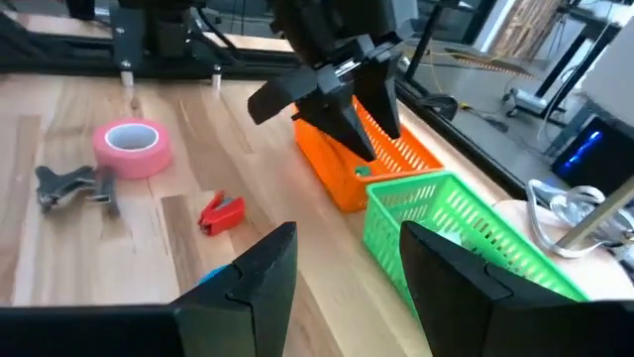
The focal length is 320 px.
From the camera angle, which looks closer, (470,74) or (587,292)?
(587,292)

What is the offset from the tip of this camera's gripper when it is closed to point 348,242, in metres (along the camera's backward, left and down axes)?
(-0.181, -0.011, 0.039)

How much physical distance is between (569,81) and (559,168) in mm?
1188

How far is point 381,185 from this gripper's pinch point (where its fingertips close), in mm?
167

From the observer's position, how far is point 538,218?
0.334 meters

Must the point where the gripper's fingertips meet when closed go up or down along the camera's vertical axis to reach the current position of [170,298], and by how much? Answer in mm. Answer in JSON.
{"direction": "down", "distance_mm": 62}

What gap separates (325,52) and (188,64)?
253 mm

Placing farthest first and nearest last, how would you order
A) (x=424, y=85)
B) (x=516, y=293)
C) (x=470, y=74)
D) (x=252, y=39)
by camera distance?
(x=470, y=74) → (x=424, y=85) → (x=252, y=39) → (x=516, y=293)

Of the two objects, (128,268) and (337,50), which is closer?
(128,268)

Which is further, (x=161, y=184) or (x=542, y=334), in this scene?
(x=161, y=184)

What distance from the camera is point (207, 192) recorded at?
29.2 cm

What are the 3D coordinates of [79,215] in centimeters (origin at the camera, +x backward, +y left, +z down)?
(-24.1, 18.6, 2.8)

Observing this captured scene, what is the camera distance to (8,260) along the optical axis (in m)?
0.204

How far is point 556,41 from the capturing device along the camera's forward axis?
3942mm

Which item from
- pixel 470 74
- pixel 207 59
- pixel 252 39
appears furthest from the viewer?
pixel 470 74

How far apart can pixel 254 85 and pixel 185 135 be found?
16.1 centimetres

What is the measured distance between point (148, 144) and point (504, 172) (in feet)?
1.418

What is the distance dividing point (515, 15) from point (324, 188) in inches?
193.85

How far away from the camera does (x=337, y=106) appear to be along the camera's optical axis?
0.258 metres

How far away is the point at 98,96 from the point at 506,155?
9.128 ft

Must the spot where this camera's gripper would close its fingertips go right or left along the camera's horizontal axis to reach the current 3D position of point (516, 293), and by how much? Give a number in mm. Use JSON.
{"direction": "right", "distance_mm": 26}

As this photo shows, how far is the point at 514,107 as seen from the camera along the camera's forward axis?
3317 mm

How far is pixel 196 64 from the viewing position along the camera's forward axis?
16.84 inches

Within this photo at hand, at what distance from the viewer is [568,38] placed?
3801mm

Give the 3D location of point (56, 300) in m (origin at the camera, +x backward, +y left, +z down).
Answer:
(-0.194, 0.163, 0.075)

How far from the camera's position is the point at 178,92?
1.328 feet

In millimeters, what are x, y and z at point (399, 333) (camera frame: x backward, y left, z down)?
(-236, -56, 115)
